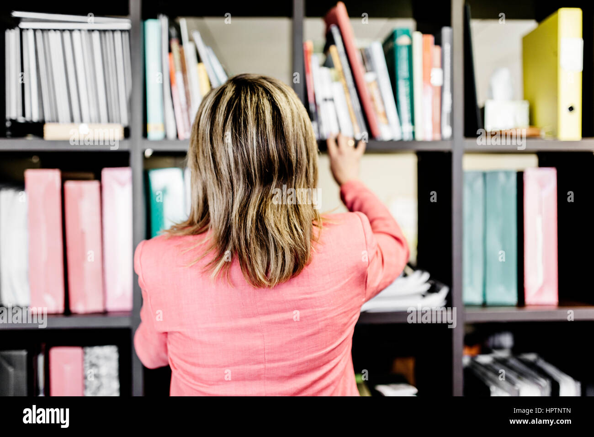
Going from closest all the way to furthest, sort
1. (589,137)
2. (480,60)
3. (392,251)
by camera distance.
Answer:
(392,251) < (589,137) < (480,60)

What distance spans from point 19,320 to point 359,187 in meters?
0.90

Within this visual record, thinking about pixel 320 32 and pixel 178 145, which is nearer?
pixel 178 145

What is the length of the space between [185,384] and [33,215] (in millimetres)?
555

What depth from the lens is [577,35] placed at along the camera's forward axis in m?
0.96

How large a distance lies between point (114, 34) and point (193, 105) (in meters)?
0.28

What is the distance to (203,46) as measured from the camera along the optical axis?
94 centimetres

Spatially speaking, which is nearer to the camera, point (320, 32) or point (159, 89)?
point (159, 89)

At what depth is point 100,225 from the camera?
942 mm

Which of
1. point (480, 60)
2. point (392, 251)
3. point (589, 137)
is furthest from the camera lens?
point (480, 60)

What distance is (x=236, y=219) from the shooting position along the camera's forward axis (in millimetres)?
730

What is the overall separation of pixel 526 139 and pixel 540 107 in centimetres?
17

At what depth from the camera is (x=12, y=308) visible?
946mm

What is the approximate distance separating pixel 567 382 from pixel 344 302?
2.51ft

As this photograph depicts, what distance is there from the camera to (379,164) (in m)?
1.46

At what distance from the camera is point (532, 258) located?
987 mm

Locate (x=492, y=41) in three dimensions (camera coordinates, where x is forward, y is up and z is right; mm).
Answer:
(1412, 668, 736)

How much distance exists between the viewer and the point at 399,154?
142 cm

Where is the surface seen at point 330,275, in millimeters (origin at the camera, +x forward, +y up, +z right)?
(750, -115, 66)

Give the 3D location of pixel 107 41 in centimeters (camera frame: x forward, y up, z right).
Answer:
(96, 45, -48)

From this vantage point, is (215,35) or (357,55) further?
(215,35)

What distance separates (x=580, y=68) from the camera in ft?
3.15
